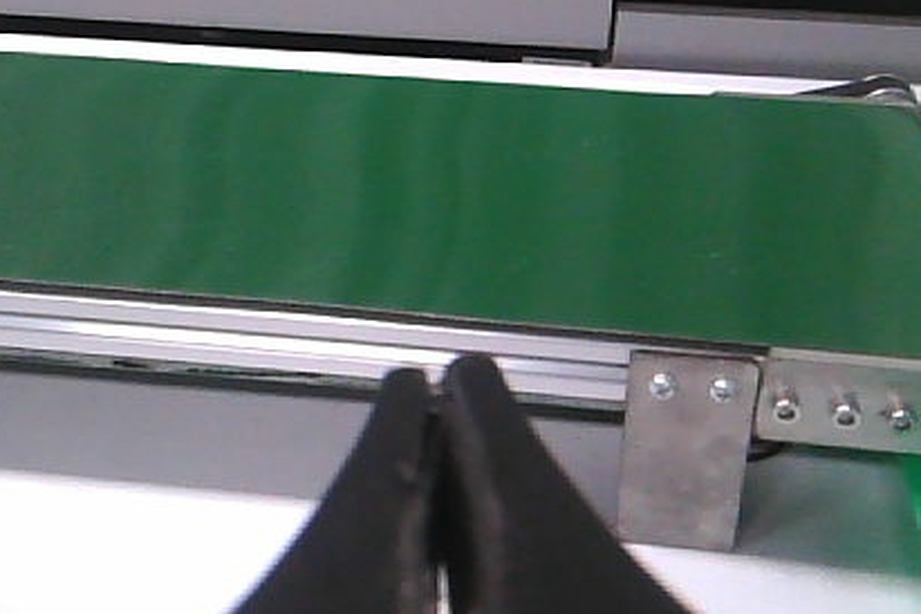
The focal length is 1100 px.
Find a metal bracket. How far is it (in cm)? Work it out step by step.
Position in the image: (689, 399)
Edges: (624, 445), (745, 454)
Size in the image = sqrt((745 - 624)^2 + (454 - 445)^2) = 121 px
True size ≈ 3.3 cm
Distance from the camera = focal length * true size / size in the image = 1100 * 3.3 / 121 = 30.0 cm
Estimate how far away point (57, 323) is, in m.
0.317
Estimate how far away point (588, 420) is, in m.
0.326
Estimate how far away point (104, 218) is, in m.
0.346
